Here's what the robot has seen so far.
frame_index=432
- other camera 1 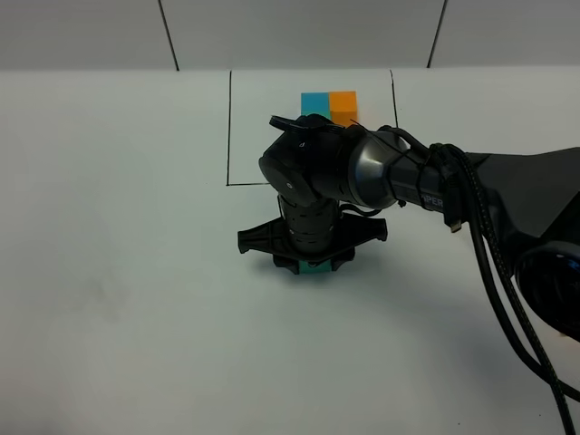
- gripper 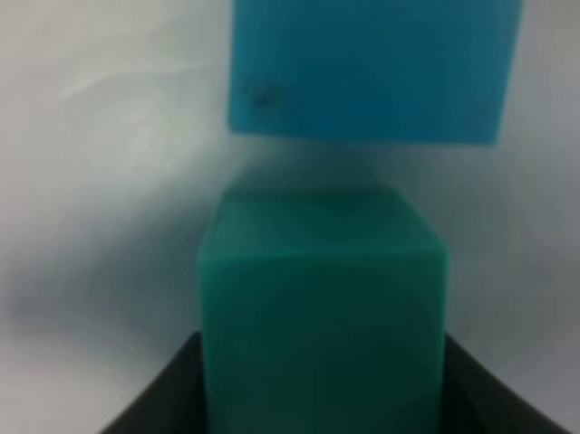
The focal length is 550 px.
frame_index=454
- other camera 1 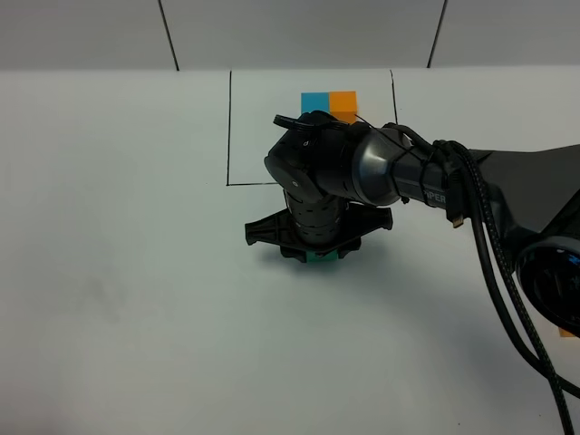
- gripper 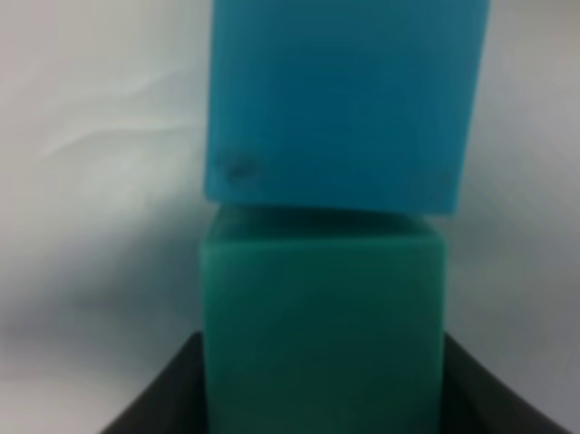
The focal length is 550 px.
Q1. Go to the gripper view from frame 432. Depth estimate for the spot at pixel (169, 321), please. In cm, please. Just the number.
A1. 12.7

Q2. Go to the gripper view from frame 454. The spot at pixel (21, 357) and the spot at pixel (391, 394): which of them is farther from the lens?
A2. spot at pixel (21, 357)

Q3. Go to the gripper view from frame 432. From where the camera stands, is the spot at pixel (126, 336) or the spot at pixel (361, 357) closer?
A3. spot at pixel (361, 357)

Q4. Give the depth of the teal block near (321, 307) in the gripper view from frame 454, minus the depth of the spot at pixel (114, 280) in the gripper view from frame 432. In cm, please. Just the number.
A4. -2.5

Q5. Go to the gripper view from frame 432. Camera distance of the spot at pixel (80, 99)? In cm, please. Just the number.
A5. 11.0

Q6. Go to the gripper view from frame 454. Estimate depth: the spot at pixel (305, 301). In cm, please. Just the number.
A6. 9.7

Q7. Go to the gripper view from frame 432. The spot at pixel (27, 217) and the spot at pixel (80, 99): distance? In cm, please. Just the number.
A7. 2.8

